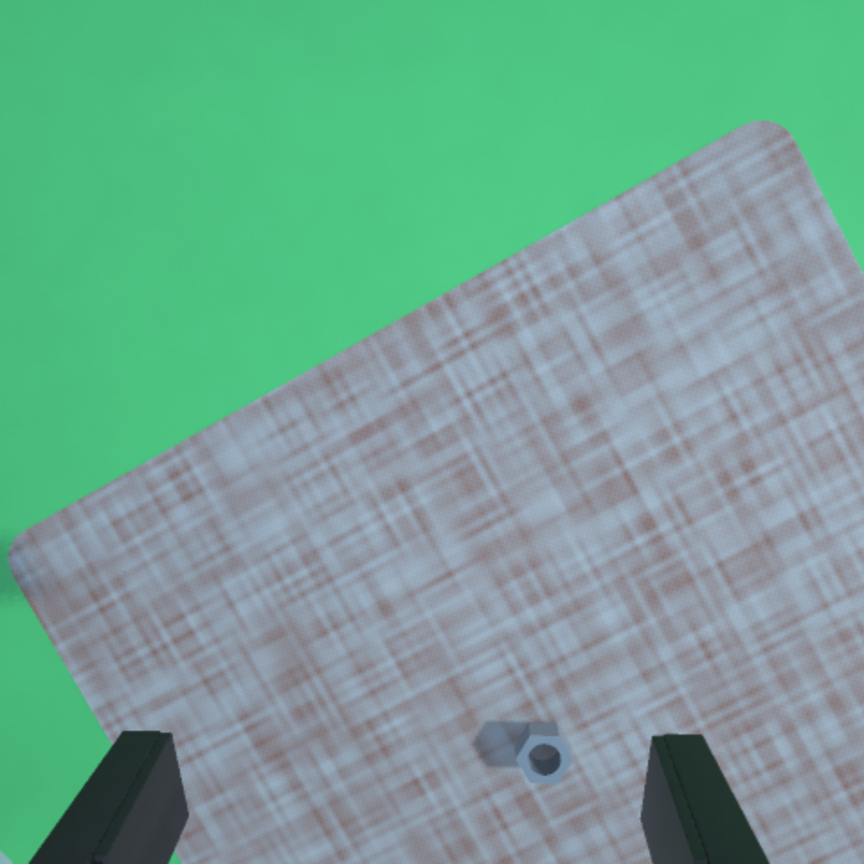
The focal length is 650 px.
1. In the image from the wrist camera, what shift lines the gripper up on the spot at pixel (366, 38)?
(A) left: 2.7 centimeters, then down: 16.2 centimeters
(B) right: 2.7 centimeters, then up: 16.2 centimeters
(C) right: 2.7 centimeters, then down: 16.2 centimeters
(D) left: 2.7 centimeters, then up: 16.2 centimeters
D
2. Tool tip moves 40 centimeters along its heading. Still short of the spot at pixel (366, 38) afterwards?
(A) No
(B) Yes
A
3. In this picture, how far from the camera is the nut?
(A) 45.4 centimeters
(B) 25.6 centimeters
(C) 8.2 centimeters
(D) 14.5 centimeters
B
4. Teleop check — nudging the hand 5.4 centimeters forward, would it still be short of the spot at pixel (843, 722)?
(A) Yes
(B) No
A
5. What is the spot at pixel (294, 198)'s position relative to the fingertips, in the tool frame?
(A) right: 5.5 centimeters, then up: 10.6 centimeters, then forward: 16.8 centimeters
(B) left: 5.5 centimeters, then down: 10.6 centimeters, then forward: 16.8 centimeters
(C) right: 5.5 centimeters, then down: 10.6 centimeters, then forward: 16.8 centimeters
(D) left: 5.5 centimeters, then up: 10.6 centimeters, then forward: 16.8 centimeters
D
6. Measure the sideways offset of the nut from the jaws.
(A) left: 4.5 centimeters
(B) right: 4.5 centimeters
B
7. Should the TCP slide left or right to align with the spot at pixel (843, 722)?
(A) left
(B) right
B
